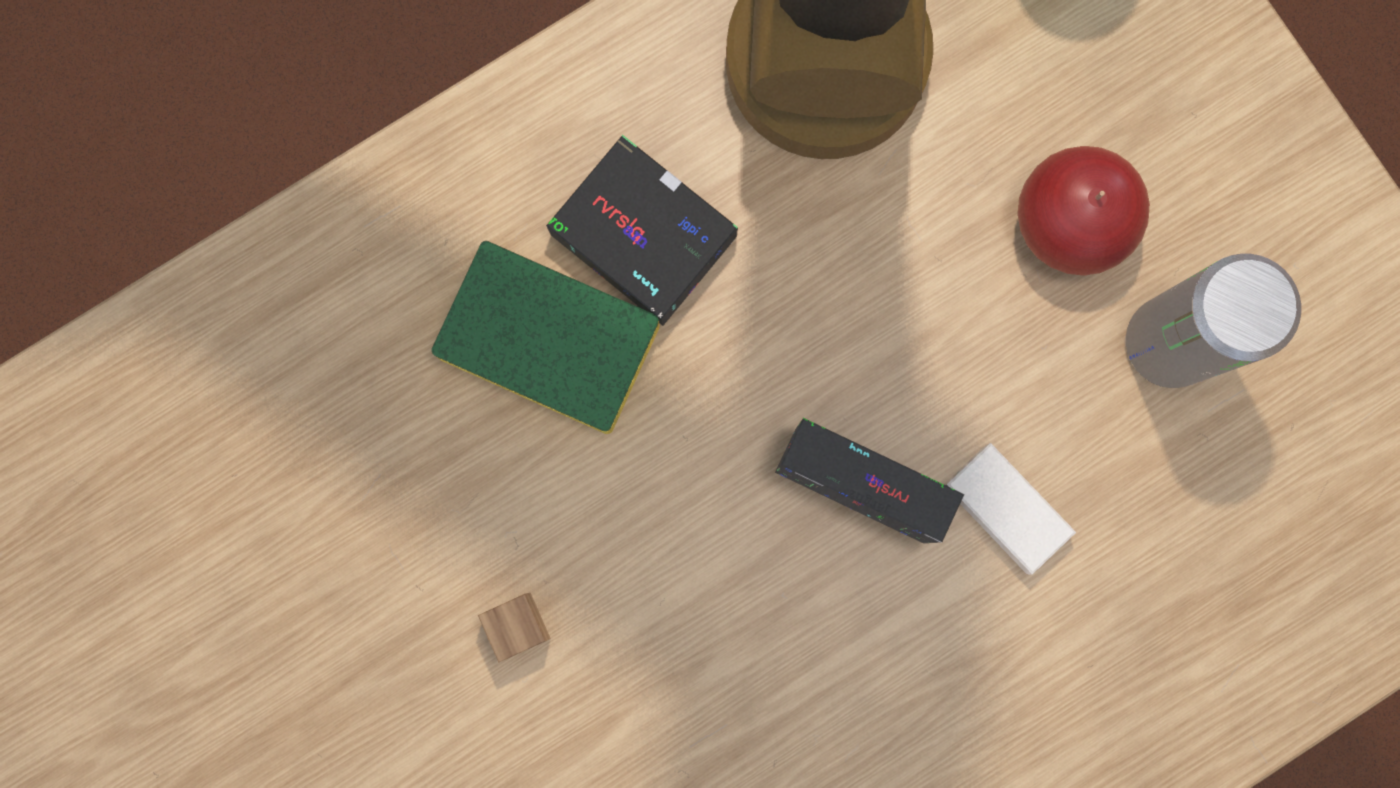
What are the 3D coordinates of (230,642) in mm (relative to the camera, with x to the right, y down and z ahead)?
(-262, 139, 896)

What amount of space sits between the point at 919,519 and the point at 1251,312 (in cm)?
19.3

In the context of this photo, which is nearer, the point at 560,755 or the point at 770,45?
the point at 770,45

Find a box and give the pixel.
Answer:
(869, 483)

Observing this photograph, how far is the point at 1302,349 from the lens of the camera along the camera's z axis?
2.990 ft

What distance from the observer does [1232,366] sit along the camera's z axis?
80.3cm

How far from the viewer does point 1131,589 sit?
0.90m

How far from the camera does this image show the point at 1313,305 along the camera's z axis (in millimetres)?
914

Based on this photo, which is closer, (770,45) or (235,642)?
(770,45)

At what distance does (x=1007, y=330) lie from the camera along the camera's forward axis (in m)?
0.91

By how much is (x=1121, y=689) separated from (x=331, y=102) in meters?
1.28

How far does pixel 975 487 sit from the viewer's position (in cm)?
88.6

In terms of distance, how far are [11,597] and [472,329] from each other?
30.0 cm

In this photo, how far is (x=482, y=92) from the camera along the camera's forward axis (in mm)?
928

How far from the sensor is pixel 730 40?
89.6 centimetres

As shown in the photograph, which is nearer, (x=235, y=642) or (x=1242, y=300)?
(x=1242, y=300)

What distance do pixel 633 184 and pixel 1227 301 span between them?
0.32 meters

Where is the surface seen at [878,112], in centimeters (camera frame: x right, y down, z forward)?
(9.5, -15.0, 85.4)
